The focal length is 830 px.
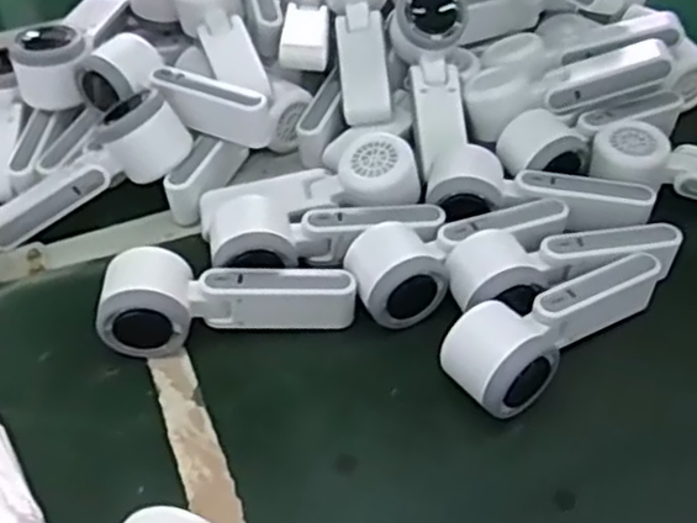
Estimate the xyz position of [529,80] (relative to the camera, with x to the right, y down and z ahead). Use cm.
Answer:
(14.8, -14.8, 67.3)

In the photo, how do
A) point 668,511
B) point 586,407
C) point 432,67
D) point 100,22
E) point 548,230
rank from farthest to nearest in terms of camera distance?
point 100,22 > point 432,67 > point 548,230 > point 586,407 > point 668,511

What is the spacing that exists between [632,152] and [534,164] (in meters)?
0.077

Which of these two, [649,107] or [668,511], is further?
[649,107]

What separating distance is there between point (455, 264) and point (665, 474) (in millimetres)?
184

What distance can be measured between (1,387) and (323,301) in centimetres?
21.4

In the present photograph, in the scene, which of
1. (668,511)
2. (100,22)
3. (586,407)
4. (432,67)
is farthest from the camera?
(100,22)

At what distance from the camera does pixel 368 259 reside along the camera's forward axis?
0.566m

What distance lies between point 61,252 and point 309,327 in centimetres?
21.2

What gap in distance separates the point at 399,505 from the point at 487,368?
0.315 feet

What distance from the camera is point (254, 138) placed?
25.57 inches

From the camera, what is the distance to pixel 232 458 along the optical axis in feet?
1.682

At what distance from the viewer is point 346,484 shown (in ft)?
1.637

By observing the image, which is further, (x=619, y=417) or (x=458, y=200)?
(x=458, y=200)

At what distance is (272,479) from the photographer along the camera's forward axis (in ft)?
1.651

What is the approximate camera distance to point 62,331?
579 mm

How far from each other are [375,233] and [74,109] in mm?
302

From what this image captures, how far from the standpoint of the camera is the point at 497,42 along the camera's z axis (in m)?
0.735

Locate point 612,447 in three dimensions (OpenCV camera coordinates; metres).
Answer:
(0.163, 0.115, 0.508)

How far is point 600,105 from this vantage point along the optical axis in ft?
2.175

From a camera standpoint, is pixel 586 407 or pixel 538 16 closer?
pixel 586 407

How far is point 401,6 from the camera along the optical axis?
67.3cm

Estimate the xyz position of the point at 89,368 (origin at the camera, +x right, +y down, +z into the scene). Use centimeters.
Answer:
(-17.2, 7.1, 55.8)
